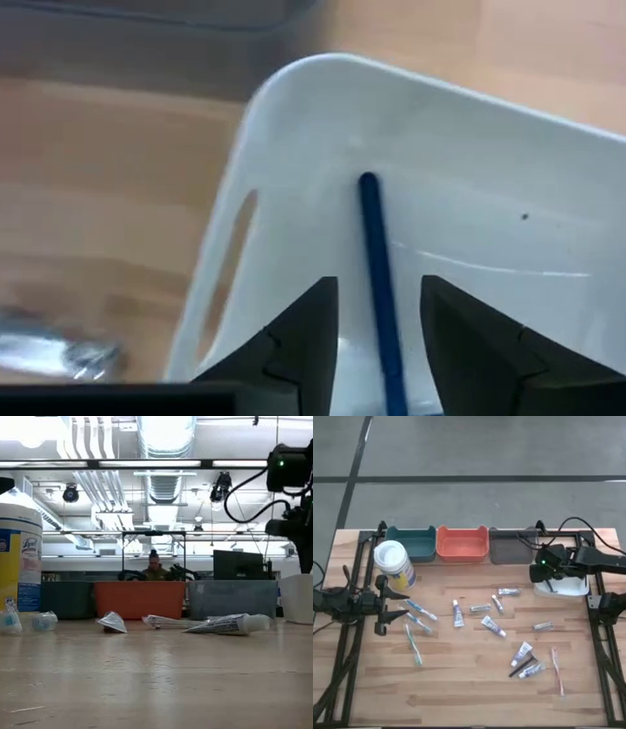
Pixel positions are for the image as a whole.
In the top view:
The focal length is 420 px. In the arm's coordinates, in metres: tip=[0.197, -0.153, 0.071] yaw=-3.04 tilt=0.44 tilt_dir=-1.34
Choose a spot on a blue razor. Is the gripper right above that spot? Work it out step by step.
Blue razor: pixel (376, 301)
Where the gripper would land: (383, 285)
Gap right in the picture ≈ -0.004 m
Gap up in the picture ≈ -0.008 m
Picture right, in the arm's axes = (cos(yaw), sin(yaw)) = (cos(-3.04), sin(-3.04)) = (-0.995, -0.101)
Picture up, in the arm's axes = (-sin(yaw), cos(yaw)) = (0.101, -0.995)
Move = gap right · picture right + gap up · picture up = -0.004 · (-0.995, -0.101) + (-0.008) · (0.101, -0.995) = (0.003, 0.008) m
Goal = tip + move = (0.197, -0.153) + (0.003, 0.008) = (0.200, -0.145) m
Distance to move = √(0.003² + 0.008²) = 0.009 m
Lined up (within 0.02 m)? 0.009 < 0.02, so yes
